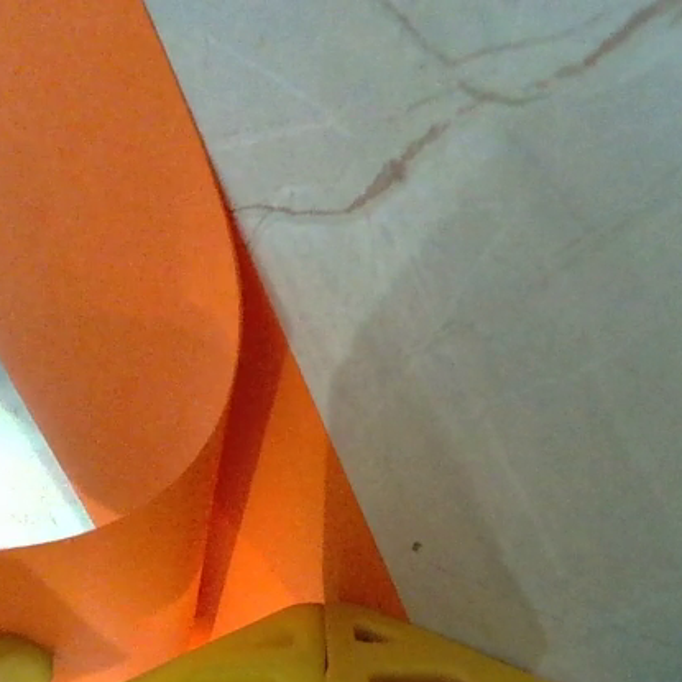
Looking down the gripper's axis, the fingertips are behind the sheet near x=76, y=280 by 0.03 m.
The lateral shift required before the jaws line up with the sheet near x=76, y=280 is 0.04 m to the left.
